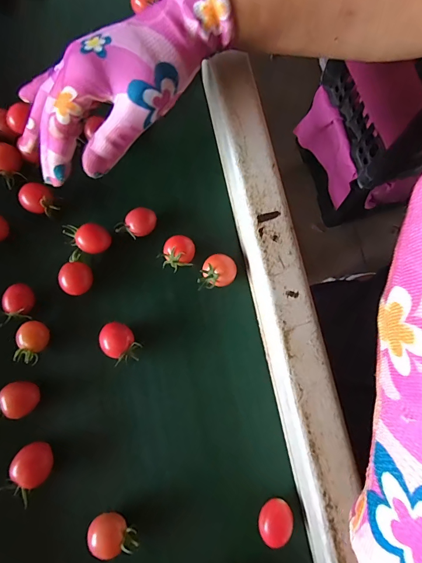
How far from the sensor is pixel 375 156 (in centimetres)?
63.2

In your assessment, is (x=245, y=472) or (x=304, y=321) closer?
(x=304, y=321)

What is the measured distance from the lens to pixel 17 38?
1.328 ft

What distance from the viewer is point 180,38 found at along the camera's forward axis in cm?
21.9

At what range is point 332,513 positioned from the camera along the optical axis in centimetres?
22.7

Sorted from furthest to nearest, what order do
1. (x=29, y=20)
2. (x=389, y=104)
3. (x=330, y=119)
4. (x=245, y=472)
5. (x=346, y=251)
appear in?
(x=346, y=251)
(x=330, y=119)
(x=389, y=104)
(x=29, y=20)
(x=245, y=472)

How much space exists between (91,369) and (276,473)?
0.172m

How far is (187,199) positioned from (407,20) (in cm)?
20.9

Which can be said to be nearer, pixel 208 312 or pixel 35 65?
pixel 208 312

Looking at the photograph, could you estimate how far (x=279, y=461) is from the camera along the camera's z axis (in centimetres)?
28.3

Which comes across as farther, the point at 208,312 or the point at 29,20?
the point at 29,20

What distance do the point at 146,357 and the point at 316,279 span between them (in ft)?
2.125

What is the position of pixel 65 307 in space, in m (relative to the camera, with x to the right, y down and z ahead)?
(-0.126, 0.022, 0.301)

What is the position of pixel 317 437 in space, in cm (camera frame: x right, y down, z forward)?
(7.1, 10.4, 23.5)

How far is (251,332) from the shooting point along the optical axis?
0.300 m

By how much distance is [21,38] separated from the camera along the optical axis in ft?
1.330

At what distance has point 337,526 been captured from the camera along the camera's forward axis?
8.85 inches

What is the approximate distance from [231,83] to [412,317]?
25.6 centimetres

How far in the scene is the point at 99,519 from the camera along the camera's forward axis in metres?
0.257

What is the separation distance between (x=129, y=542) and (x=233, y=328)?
0.554 feet

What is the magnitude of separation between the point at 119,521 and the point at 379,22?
40.3 cm

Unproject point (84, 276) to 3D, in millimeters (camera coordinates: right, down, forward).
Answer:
(-104, -4, 285)

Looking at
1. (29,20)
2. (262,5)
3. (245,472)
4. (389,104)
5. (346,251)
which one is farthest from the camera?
(346,251)
